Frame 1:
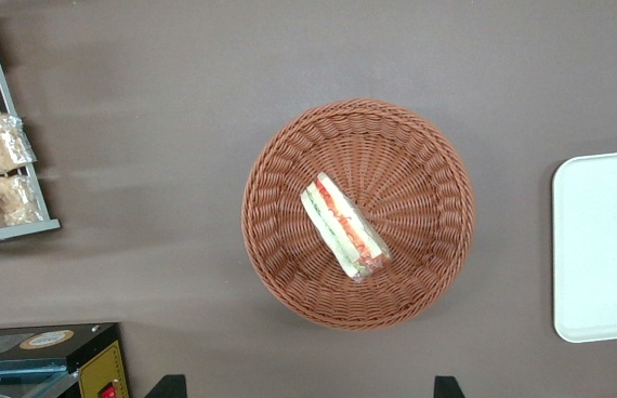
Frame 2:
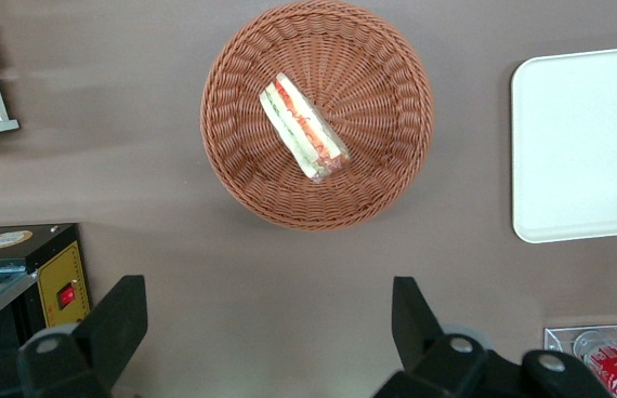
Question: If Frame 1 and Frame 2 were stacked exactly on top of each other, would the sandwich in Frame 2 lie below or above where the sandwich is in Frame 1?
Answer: above

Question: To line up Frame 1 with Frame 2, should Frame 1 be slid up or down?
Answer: up

